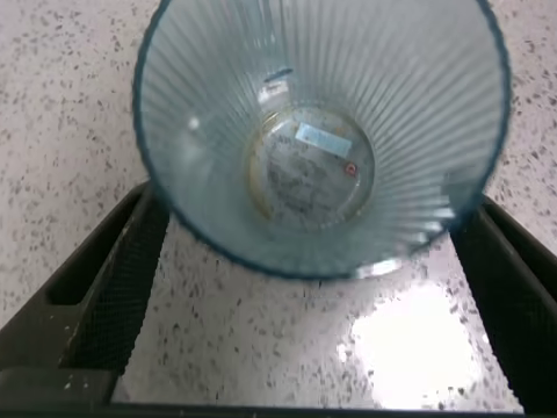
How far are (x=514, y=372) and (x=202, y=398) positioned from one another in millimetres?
146

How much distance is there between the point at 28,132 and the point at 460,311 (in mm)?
242

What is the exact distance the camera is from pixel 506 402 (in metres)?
0.18

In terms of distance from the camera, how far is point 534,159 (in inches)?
7.23

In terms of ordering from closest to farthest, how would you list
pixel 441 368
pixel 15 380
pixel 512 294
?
pixel 15 380 → pixel 512 294 → pixel 441 368

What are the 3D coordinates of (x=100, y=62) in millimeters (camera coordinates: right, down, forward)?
(-97, -80, 200)

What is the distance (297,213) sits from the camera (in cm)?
16.7

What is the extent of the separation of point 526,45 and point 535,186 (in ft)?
0.23

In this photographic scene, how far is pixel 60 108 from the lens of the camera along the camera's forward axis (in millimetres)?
200

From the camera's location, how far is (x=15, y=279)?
195mm

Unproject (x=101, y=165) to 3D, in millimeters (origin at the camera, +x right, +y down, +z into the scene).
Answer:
(-94, -23, 196)

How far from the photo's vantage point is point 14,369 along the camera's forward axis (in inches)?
2.38

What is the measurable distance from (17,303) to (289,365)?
0.15 meters

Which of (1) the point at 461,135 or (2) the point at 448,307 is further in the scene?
(2) the point at 448,307

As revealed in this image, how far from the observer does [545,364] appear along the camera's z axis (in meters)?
0.08

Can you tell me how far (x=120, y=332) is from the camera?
0.08 m

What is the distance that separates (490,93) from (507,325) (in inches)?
2.16

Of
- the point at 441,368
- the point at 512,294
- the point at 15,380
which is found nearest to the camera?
the point at 15,380

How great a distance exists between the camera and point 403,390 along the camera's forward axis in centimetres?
18.1

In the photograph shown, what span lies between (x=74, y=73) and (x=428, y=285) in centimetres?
21.5

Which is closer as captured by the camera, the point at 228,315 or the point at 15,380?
the point at 15,380

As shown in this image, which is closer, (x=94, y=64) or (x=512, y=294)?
(x=512, y=294)

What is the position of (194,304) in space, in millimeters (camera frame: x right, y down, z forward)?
(-43, 48, 189)
